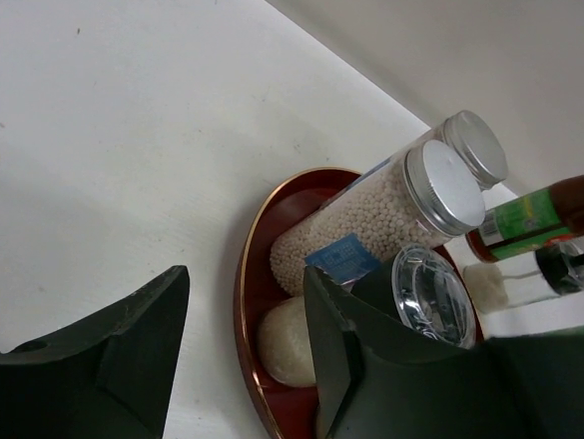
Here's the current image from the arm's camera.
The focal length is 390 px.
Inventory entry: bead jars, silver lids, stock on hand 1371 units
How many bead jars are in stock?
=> There are 1371 units in stock.
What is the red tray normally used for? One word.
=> Holding
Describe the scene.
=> A dark gripper reaches toward a round red tray on a plain pale surface. The tray holds clear containers with silver lids, at least one filled with small pale beads, along with a rounded beige object and a dark item with a clear, shiny top. A brown bottle with a green label and a clear container with a black cap are at the right.
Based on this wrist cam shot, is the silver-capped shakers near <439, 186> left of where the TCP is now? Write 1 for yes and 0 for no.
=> 0
